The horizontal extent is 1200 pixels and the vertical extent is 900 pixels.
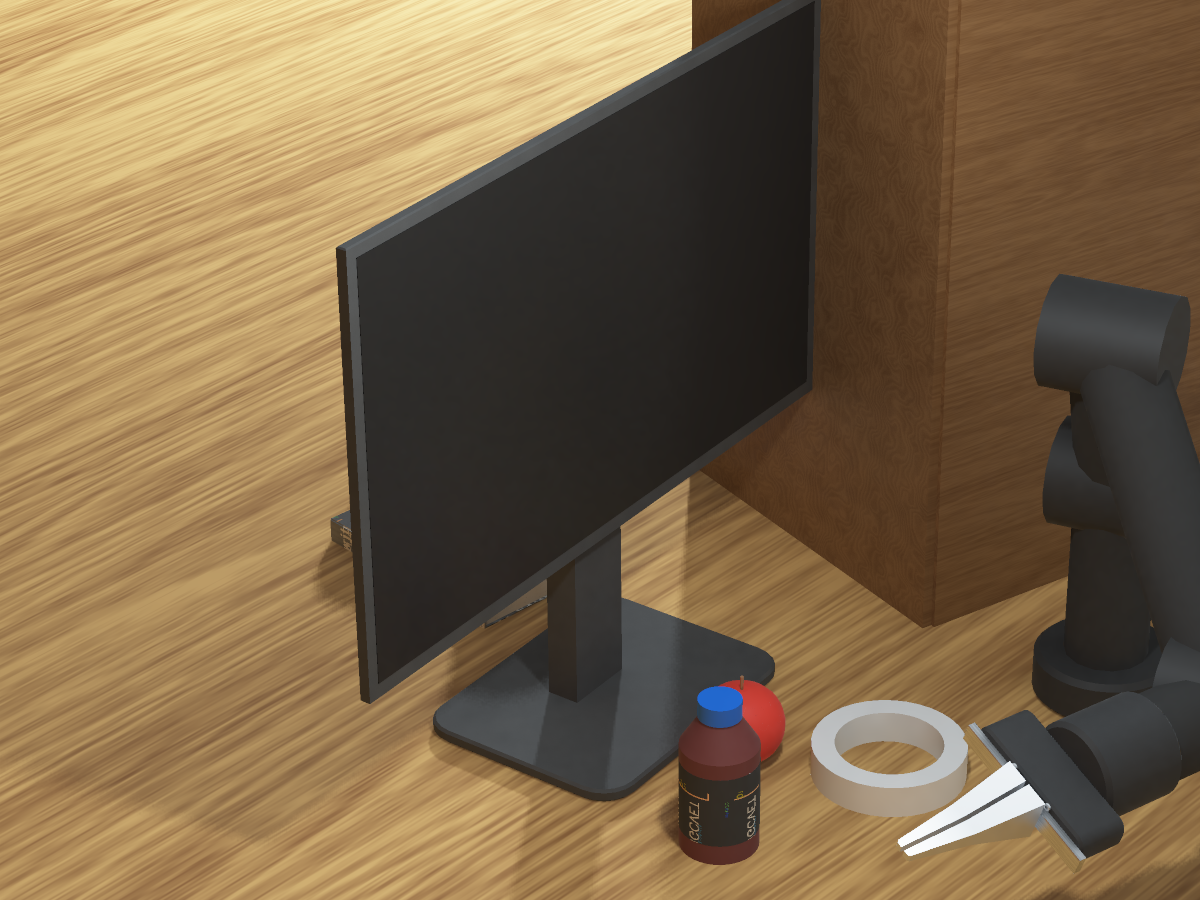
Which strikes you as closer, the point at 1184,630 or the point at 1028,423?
the point at 1184,630

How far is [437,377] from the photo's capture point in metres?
2.11

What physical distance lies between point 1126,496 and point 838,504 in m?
0.40

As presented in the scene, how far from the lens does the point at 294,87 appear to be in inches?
134.05

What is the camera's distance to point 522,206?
213.6 cm

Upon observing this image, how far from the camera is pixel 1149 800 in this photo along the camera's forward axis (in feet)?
6.82

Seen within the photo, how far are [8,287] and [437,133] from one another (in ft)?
1.64

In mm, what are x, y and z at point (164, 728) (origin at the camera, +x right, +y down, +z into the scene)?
(-311, 199, 2383)

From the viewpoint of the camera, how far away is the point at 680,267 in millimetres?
2316

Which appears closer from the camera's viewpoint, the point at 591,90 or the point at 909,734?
the point at 909,734

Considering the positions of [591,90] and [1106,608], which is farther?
[591,90]

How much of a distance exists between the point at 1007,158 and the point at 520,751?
1.759 ft

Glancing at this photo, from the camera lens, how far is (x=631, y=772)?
7.581 feet

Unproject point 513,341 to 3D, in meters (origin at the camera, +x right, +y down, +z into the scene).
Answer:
(-0.056, -0.071, 2.171)

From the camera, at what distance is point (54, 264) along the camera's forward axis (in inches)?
120.05

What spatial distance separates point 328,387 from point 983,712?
0.71 metres

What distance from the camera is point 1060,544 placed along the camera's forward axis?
253.2cm
